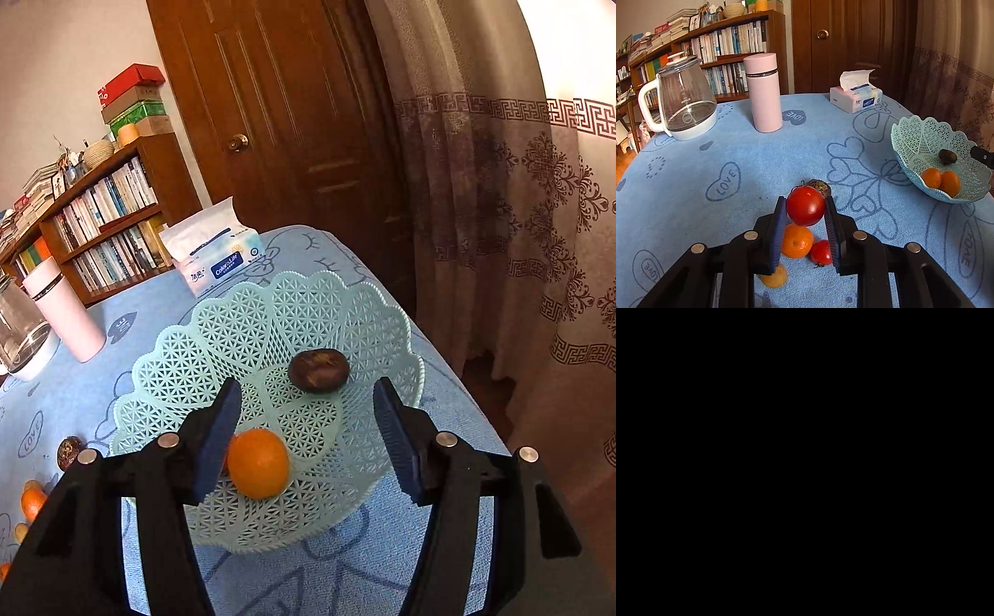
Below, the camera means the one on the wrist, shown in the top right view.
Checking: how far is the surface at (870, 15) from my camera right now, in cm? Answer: Close to 83.1 cm.
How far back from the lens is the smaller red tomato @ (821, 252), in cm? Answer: 16.2 cm or so.
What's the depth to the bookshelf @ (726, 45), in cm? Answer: About 93.1 cm from the camera.
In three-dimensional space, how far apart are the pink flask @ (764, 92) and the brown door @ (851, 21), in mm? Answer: Straight line: 987 mm.
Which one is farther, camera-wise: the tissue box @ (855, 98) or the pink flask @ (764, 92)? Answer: The tissue box lies farther out.
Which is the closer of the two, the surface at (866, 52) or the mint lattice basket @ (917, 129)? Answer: That would be the mint lattice basket @ (917, 129).
